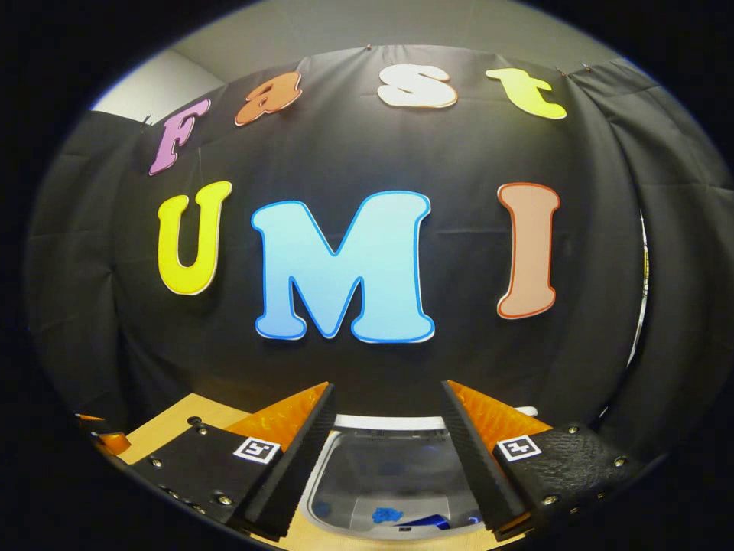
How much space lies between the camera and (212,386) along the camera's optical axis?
1.874ft

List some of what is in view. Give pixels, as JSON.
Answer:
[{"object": "open bin", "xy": [391, 479]}]

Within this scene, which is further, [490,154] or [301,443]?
[490,154]

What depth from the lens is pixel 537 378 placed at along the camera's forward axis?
18.13 inches

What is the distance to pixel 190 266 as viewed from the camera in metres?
0.513

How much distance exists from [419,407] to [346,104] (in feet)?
2.748

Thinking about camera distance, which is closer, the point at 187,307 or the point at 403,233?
the point at 403,233

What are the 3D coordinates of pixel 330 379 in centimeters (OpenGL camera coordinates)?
(-8.5, -26.2, -49.8)

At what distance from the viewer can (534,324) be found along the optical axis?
17.38 inches

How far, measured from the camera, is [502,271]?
0.430 m

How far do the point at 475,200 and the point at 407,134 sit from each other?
215 millimetres

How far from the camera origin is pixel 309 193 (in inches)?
18.07

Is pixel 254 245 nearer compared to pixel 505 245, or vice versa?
pixel 505 245

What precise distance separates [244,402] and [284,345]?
0.317 m

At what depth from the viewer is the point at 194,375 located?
57.4 cm

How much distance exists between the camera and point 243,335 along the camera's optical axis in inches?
20.24

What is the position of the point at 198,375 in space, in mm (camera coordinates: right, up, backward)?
(-538, -344, -571)

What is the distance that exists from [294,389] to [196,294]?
368mm
